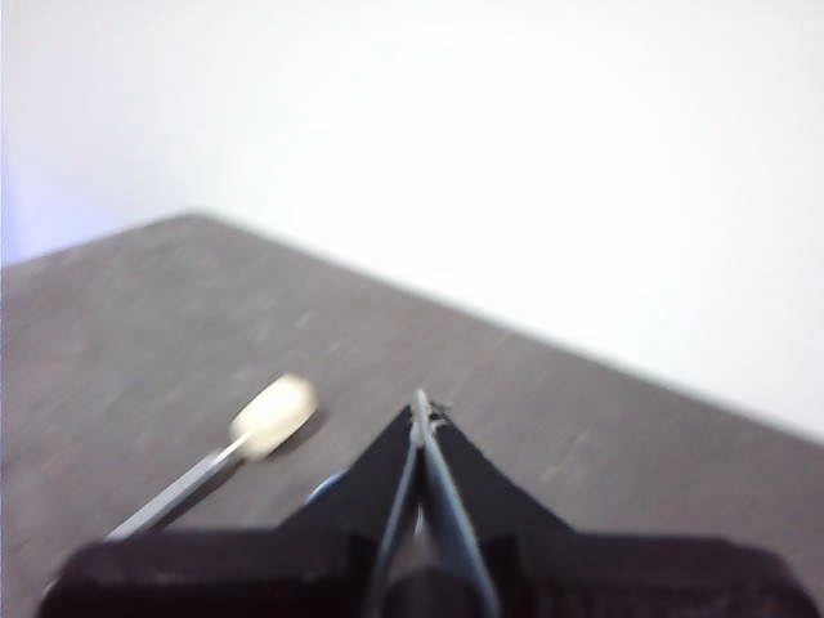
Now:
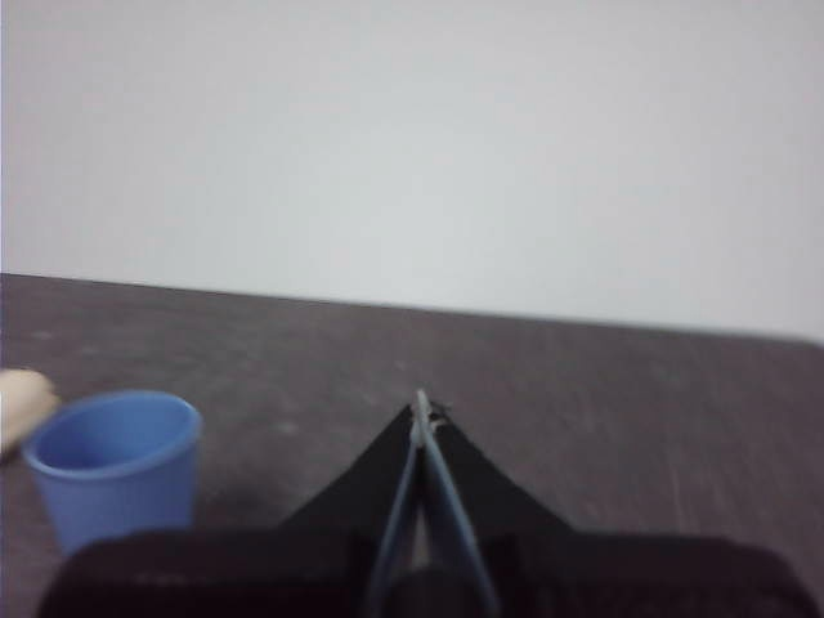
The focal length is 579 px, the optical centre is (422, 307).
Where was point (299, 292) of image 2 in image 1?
[505, 320]
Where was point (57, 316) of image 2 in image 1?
[313, 301]
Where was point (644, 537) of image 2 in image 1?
on the gripper
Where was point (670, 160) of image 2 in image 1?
out of view
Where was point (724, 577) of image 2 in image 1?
on the gripper
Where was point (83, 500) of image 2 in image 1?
hidden
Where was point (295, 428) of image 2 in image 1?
hidden
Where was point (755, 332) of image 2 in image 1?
out of view
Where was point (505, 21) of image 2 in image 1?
[789, 122]
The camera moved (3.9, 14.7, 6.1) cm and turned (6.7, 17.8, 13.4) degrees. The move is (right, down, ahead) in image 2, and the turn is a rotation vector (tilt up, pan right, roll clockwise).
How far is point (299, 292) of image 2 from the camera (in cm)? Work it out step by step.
In image 1: (505, 320)
Lens distortion: small
Corrected for the turn = (505, 320) rotated by (-6.7, -17.8, -13.4) degrees = (334, 390)
Parallax in y = 390 - 292 = 98 px
Pixels from centre = 390 - 307 = 83 px
Depth = (focal length · move down - pixels from centre · move ahead) / parallax = (579 · 14.7 - 83 · 6.1) / 98 = (8511.3 - 506.3) / 98 = 8005 / 98 = 81.7 cm
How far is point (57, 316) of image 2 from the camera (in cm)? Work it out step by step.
In image 1: (313, 301)
Lens distortion: small
Corrected for the turn = (313, 301) rotated by (-6.7, -17.8, -13.4) degrees = (118, 424)
Parallax in y = 424 - 316 = 108 px
Pixels from centre = 424 - 307 = 117 px
Depth = (focal length · move down - pixels from centre · move ahead) / parallax = (579 · 14.7 - 117 · 6.1) / 108 = (8511.3 - 713.7) / 108 = 7797.6 / 108 = 72.2 cm
